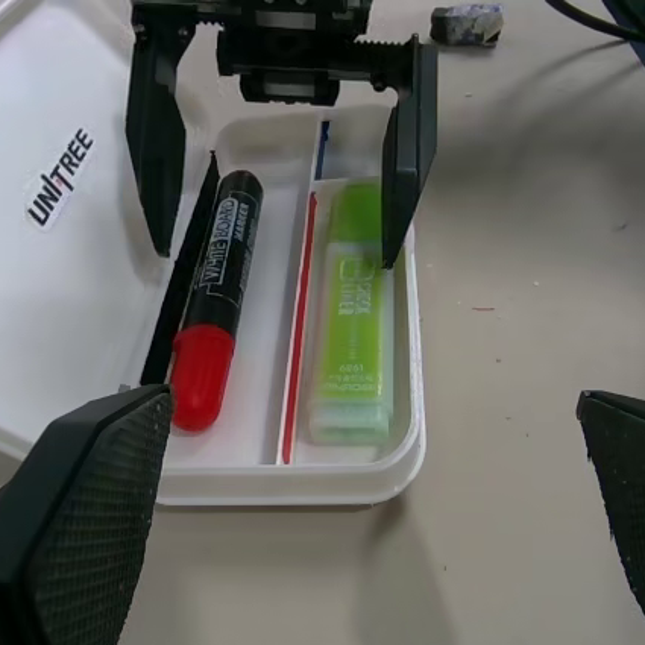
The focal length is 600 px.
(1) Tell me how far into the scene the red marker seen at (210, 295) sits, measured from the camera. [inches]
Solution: 7.8
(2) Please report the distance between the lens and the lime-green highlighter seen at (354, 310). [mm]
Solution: 188
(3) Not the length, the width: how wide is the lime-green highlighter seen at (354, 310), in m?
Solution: 0.021
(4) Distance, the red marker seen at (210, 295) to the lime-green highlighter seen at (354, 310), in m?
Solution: 0.049
